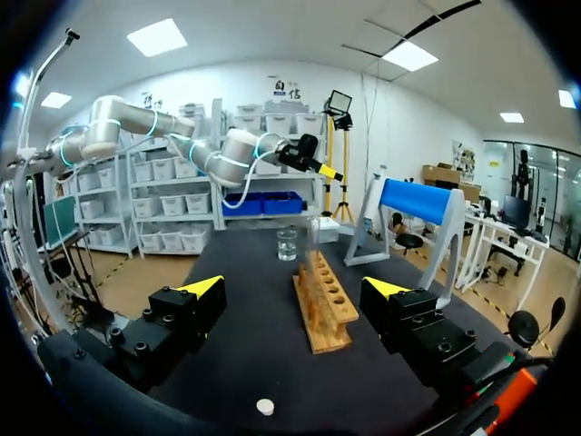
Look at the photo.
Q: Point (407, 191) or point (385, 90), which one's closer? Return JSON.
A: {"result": "point (407, 191)"}
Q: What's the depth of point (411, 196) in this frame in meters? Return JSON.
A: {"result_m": 0.36}
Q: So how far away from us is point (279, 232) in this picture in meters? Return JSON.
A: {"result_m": 0.60}
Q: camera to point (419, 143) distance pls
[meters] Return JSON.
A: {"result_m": 2.75}
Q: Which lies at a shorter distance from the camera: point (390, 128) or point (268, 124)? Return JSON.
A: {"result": "point (268, 124)"}
